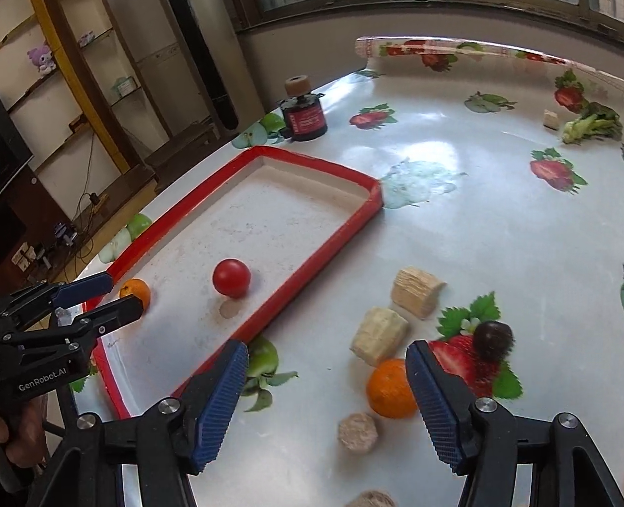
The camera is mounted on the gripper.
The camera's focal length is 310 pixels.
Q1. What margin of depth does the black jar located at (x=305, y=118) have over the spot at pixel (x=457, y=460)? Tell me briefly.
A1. The black jar located at (x=305, y=118) is 13.1 inches farther back.

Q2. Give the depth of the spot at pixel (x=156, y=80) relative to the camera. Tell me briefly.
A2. Approximately 65.6 inches.

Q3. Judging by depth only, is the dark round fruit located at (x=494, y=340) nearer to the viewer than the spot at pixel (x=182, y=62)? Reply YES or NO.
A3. YES

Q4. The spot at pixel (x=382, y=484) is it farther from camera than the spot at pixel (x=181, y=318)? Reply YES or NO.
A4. NO

